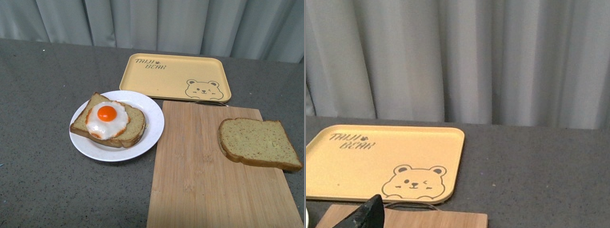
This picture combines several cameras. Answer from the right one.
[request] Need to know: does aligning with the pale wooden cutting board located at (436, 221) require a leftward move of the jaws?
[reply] Yep.
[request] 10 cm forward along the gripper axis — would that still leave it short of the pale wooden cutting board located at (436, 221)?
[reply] Yep.
